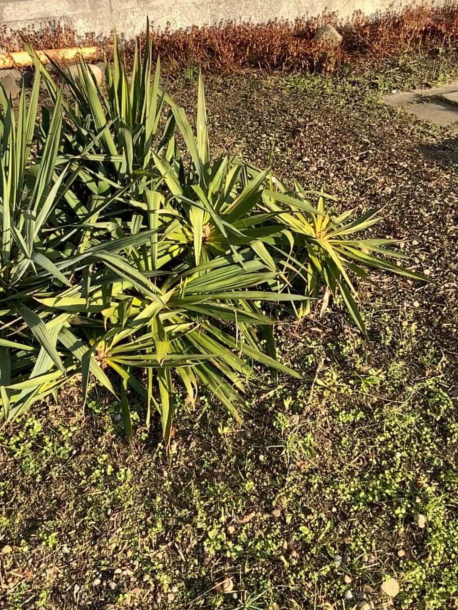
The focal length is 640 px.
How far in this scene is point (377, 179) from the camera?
3269 mm

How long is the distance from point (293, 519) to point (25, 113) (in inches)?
56.9

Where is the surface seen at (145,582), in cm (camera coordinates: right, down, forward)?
(-19, 65, 149)

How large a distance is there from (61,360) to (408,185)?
1.97 meters

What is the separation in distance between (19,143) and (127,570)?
4.28 feet

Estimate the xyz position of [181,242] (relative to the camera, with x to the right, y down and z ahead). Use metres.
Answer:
(-0.16, -0.22, 2.23)

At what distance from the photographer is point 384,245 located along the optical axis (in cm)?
268

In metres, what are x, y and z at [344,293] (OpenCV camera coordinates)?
(0.42, -0.04, 2.35)

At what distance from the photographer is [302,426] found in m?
1.87

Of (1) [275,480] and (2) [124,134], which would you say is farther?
(2) [124,134]

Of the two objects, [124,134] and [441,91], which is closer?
[124,134]

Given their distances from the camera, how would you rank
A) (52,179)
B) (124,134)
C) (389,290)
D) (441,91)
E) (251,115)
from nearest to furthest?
(52,179) → (124,134) → (389,290) → (251,115) → (441,91)

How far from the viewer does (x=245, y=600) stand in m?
1.47

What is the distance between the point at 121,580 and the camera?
1497 millimetres

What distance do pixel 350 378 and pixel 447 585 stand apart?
2.25ft

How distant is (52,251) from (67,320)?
28cm

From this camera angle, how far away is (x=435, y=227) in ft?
9.16

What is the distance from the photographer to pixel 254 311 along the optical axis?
92.0 inches

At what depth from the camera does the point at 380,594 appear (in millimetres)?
1476

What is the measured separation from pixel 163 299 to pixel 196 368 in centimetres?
25

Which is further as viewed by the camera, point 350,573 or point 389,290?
point 389,290

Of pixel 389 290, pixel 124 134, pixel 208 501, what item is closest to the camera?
pixel 208 501

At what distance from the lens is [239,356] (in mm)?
2066
